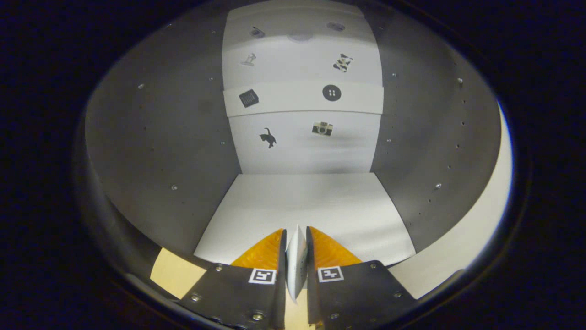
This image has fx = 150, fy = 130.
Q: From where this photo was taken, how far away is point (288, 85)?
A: 255 millimetres
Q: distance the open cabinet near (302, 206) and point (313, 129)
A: 182 millimetres
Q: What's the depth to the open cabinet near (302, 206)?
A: 255 millimetres
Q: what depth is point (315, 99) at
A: 270 millimetres
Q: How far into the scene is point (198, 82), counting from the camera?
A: 171 millimetres
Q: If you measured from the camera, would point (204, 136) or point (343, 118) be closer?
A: point (204, 136)
